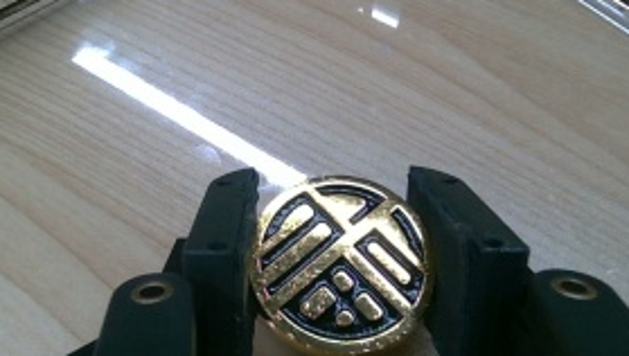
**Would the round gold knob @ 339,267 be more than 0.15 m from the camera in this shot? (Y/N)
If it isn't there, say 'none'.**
N

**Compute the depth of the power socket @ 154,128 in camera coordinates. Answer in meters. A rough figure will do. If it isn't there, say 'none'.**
none

